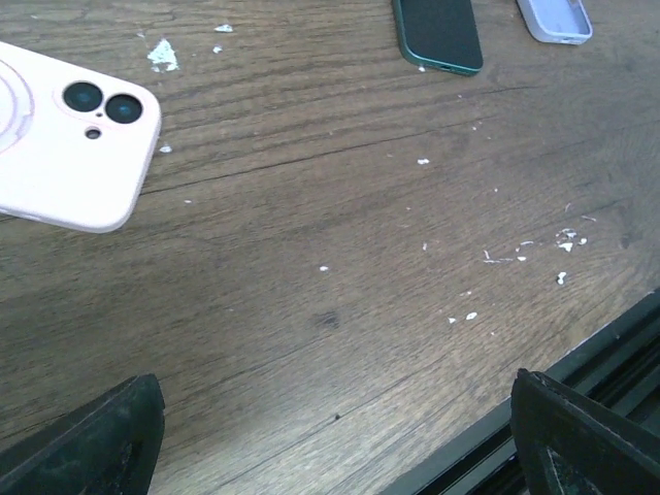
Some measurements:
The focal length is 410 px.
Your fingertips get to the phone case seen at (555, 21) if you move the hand 0.207 m to the right, 0.110 m up and 0.360 m forward.
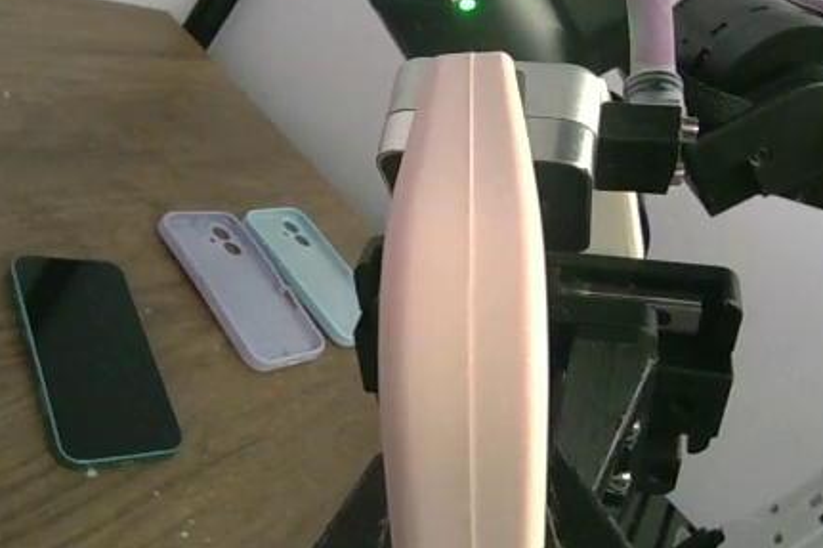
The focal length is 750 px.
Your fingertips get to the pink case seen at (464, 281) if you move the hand 0.000 m to the left, 0.042 m up and 0.019 m back.
